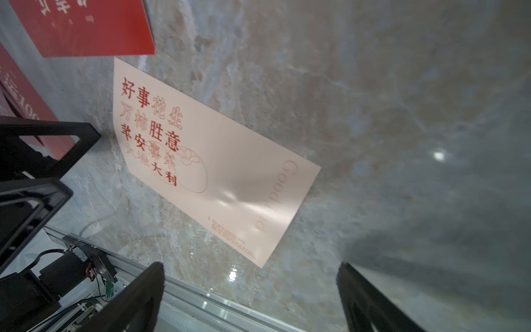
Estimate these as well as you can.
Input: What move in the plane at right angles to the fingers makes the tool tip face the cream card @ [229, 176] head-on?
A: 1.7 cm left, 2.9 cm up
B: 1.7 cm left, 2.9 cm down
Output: A
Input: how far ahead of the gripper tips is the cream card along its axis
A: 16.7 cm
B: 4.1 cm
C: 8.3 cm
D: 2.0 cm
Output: B
